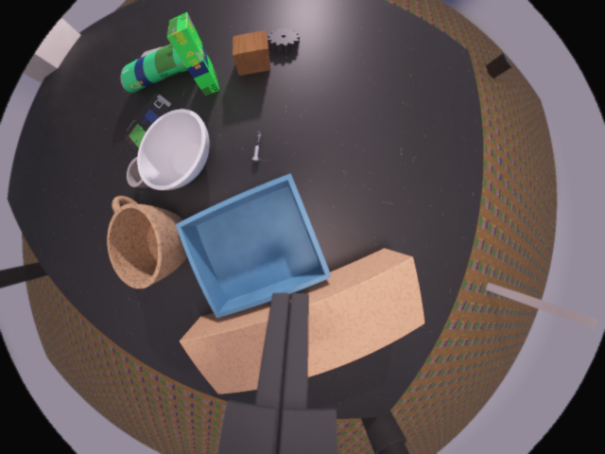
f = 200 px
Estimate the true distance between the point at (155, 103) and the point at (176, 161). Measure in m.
Roughly 0.120 metres
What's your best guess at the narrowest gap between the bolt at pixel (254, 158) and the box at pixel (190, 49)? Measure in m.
Roughly 0.092 metres
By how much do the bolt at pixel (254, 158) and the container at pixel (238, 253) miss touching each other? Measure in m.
Roughly 0.035 metres
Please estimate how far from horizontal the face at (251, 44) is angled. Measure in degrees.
Roughly 0°
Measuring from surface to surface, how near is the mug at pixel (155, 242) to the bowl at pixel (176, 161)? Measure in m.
Roughly 0.018 metres
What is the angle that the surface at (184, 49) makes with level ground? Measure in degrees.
Roughly 90°
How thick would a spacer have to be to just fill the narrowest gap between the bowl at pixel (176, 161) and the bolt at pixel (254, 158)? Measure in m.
Roughly 0.050 metres
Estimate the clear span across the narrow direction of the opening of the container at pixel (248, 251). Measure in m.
Roughly 0.095 metres
